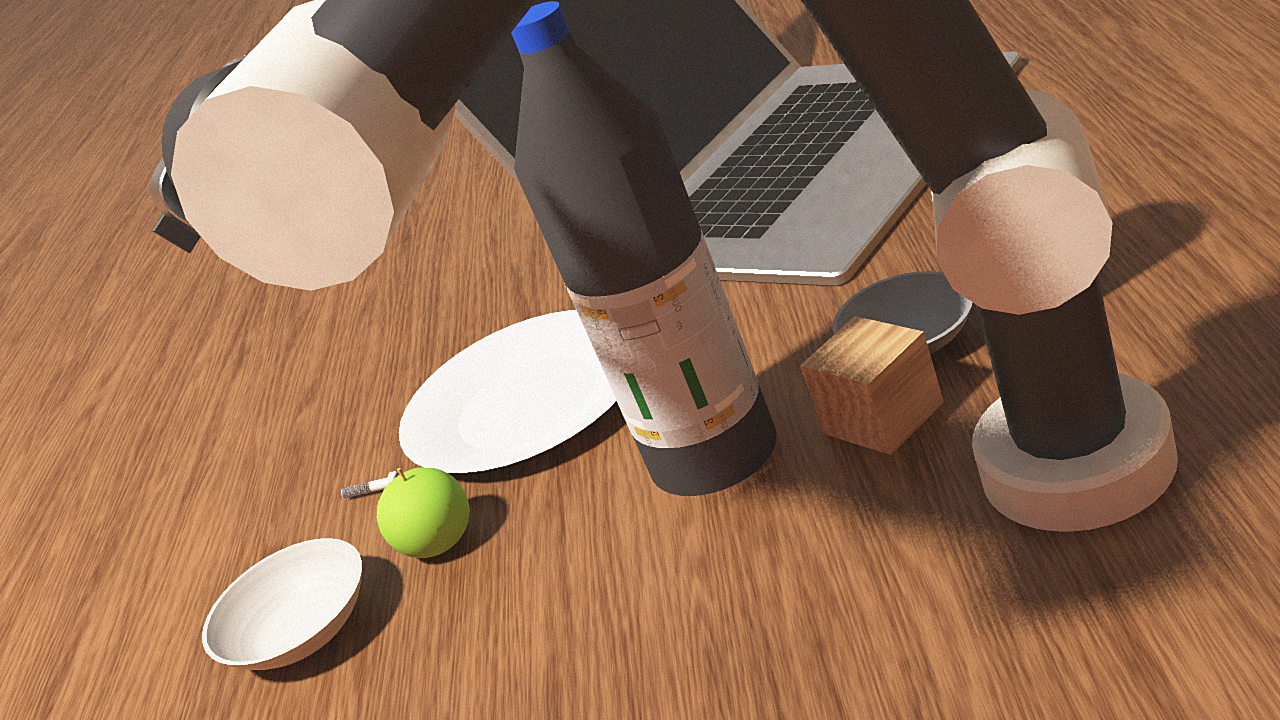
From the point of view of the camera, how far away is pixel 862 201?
107.1 centimetres

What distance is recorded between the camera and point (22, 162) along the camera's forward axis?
2.197m

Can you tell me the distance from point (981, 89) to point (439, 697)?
0.452m

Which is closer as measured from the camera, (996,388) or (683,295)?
(683,295)

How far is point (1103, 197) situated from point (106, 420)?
3.157 feet

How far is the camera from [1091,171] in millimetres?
625

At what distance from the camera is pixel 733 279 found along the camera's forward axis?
3.475 feet

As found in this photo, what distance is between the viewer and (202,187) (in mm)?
474

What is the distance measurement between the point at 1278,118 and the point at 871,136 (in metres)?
0.320

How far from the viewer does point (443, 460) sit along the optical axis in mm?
967

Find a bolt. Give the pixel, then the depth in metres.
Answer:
[368, 486], 0.986 metres

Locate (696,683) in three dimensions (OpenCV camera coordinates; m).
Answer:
(0.030, 0.173, 0.722)

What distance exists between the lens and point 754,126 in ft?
4.147

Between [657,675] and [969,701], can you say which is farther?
[657,675]

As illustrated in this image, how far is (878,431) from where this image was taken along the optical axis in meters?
0.815

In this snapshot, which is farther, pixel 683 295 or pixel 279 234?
pixel 683 295

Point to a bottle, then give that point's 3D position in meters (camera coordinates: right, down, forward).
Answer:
(636, 265), at (-0.002, -0.054, 0.766)

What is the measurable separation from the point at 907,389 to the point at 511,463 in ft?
0.909

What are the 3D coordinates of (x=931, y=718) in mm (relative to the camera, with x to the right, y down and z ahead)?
(140, 172, 649)
